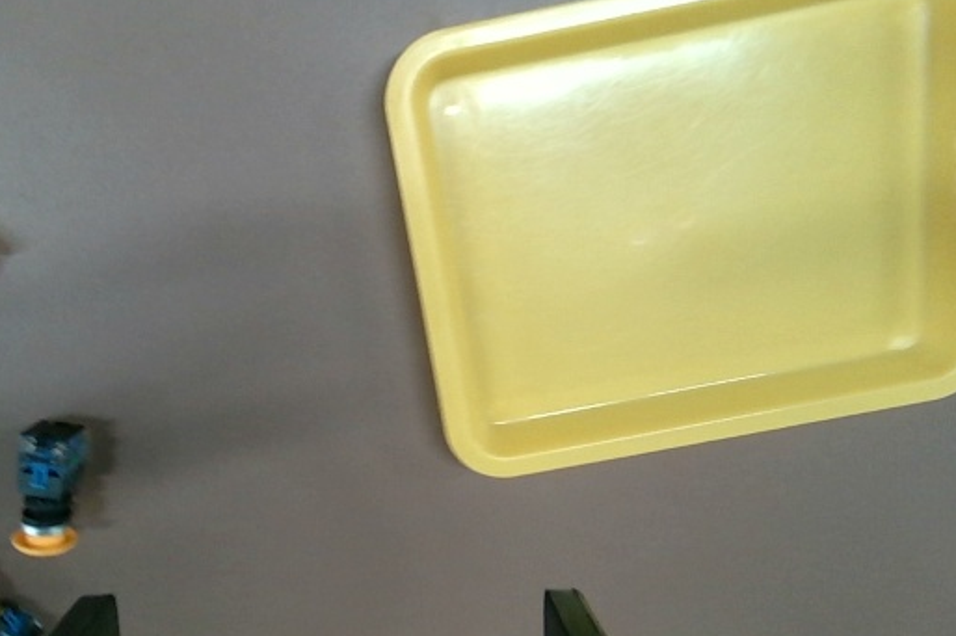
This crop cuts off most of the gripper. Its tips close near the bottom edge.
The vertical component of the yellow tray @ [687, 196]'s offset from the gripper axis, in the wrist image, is 11.6 cm up.
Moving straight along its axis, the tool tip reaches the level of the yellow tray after 27.8 cm.
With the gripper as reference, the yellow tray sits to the right.
